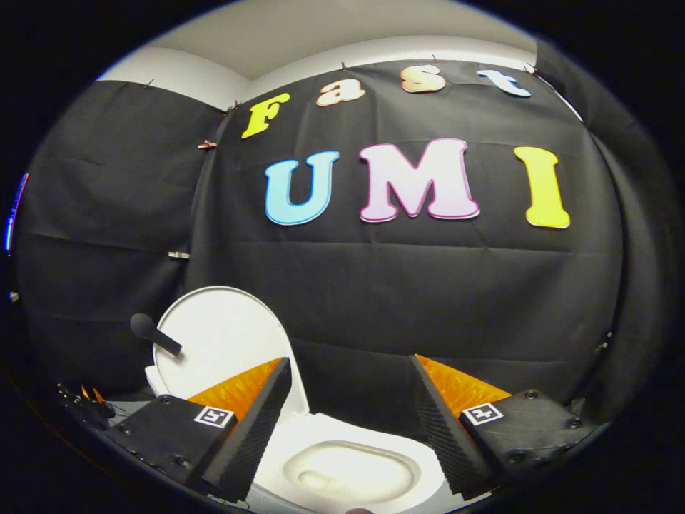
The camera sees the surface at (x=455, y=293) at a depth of 59 cm.
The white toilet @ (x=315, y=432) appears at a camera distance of 40 cm.
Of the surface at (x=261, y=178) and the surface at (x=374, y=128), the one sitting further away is the surface at (x=261, y=178).
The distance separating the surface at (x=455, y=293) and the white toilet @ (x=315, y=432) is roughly 56 cm.
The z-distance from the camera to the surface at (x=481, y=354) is 52 cm.
